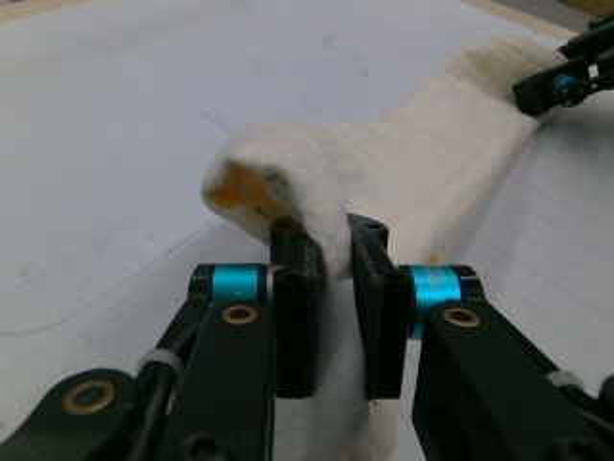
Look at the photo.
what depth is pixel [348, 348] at Approximately 0.087 meters.
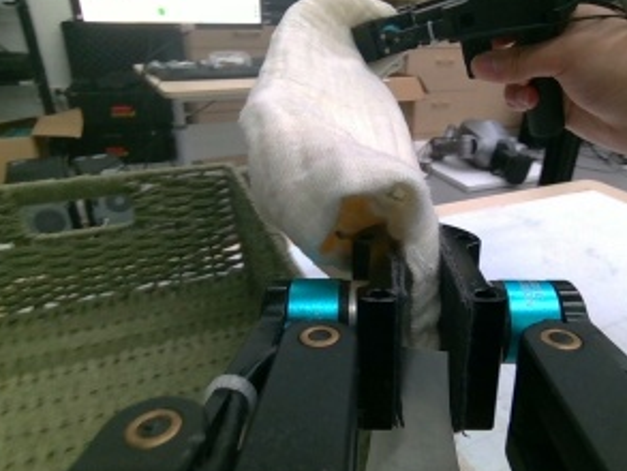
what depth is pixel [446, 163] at Approximately 2.772 meters.
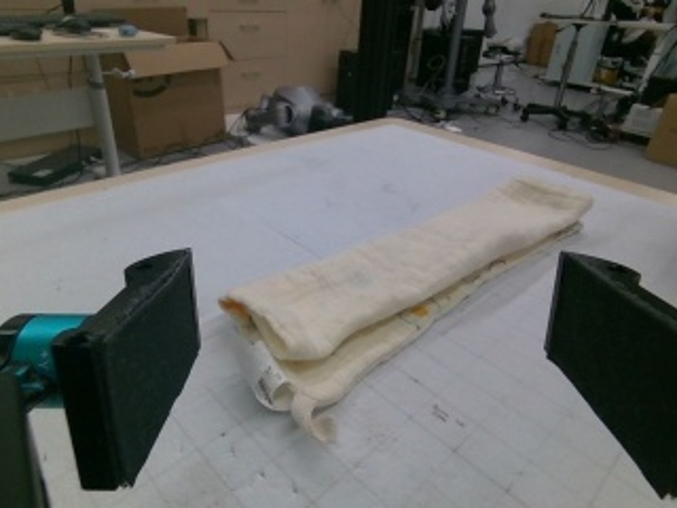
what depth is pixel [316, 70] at Approximately 3.334 meters.
